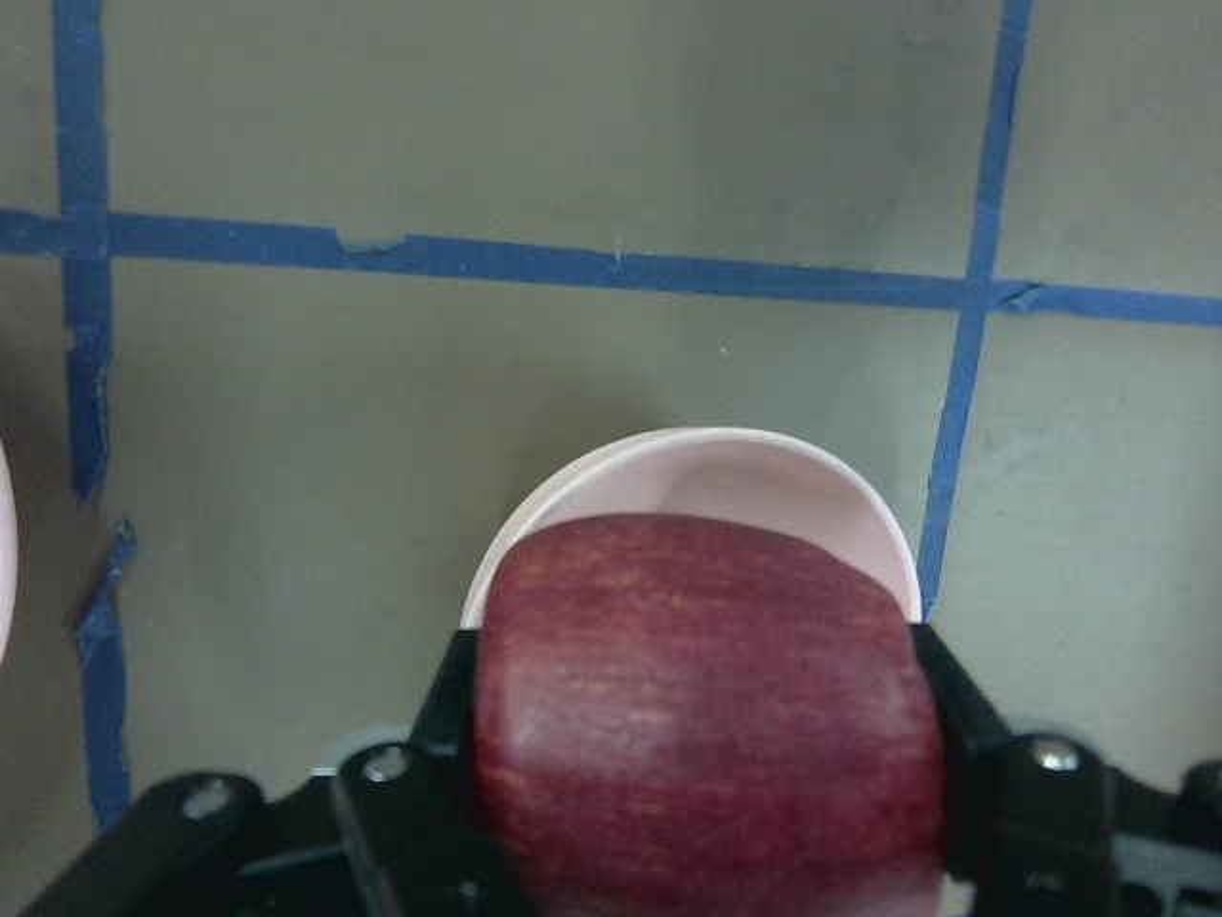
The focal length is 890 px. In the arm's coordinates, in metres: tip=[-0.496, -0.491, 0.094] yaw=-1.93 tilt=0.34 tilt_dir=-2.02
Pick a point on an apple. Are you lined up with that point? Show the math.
Apple: at (707, 717)
Spot straight below the gripper: (690, 671)
Offset right in the image ≈ -0.013 m
Offset up in the image ≈ 0.014 m (as if seen from straight overhead; perspective puts the point's pixel below the landing spot)
Image right, in the arm's axes = (cos(yaw), sin(yaw)) = (cos(-1.93), sin(-1.93)) = (-0.352, -0.936)
Image up, in the arm's axes = (-sin(yaw), cos(yaw)) = (0.936, -0.352)
Move = offset right × image right + offset up × image up = -0.013 × (-0.352, -0.936) + 0.014 × (0.936, -0.352) = (0.018, 0.007) m
Target = tip + move = (-0.496, -0.491) + (0.018, 0.007) = (-0.478, -0.484) m
Distance to move = √(0.018² + 0.007²) = 0.019 m
Lined up (within 0.02 m)? 0.019 < 0.02, so yes
